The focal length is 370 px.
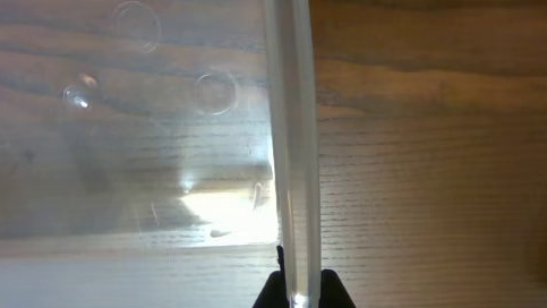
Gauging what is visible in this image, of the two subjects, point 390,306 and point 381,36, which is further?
point 390,306

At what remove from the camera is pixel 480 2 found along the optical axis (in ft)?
0.498

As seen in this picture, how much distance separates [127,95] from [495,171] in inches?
7.23

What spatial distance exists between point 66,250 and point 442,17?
0.224m

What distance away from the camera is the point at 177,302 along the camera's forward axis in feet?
0.715

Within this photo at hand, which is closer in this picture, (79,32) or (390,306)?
(79,32)

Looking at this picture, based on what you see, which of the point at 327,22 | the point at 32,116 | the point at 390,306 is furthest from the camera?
the point at 390,306

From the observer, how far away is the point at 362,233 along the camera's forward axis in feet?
0.643

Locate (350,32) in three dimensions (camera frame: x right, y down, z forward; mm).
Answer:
(34, -53, 159)

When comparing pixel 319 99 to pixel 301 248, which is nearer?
pixel 319 99

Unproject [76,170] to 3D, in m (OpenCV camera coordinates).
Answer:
(-0.098, 0.008, 0.189)

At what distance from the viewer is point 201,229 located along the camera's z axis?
19.8 centimetres

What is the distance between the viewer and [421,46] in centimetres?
16.0

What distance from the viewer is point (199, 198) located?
0.192 metres

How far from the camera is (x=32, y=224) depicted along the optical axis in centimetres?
20.1

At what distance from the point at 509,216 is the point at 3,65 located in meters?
0.258

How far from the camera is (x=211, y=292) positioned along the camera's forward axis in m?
0.214

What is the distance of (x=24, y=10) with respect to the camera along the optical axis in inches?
6.39

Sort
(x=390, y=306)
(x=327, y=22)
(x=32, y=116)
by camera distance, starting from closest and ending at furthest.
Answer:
(x=327, y=22), (x=32, y=116), (x=390, y=306)

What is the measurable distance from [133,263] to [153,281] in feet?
0.052

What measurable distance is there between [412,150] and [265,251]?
0.313 ft

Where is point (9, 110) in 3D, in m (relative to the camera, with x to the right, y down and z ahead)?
(-0.122, -0.020, 0.179)

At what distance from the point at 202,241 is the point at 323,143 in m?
0.085
